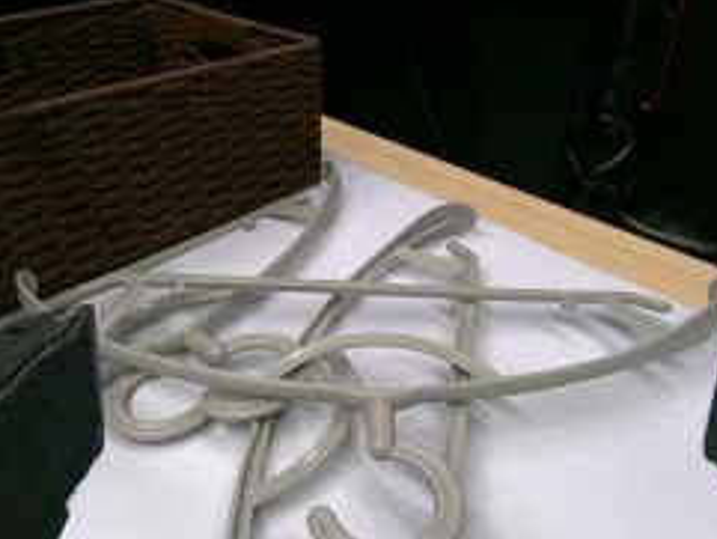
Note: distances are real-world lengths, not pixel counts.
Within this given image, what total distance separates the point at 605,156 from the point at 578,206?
0.134 m

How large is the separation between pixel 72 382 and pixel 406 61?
1.469 m

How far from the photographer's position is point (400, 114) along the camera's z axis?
1.527m

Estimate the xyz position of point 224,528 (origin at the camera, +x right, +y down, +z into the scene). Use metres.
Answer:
(-0.059, 0.114, 0.281)

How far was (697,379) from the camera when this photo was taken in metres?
0.356

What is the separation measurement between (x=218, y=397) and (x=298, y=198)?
0.236 metres

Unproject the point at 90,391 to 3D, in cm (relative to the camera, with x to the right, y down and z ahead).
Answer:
(-3.6, 1.6, 8.5)

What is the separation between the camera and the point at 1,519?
0.066 metres

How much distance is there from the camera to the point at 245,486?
0.956ft

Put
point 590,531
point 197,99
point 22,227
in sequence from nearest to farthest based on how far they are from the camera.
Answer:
point 590,531
point 22,227
point 197,99

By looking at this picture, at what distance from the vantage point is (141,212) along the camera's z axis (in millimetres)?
438

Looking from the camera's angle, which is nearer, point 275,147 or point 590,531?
point 590,531

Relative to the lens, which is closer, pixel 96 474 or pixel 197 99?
pixel 96 474

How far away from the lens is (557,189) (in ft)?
4.984

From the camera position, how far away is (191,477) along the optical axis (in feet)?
0.997

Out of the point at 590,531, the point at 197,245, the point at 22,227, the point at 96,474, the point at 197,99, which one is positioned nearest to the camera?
the point at 590,531

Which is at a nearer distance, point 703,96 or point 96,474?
point 96,474

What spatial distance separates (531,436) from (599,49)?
4.407 ft

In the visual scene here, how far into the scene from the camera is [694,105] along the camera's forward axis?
1425 mm

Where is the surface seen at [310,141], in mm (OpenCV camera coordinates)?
(-39, -104, 527)

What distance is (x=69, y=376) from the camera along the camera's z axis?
3.15 inches

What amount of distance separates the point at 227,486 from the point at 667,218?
150.7cm

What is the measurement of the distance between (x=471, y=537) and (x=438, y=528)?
2.8 cm
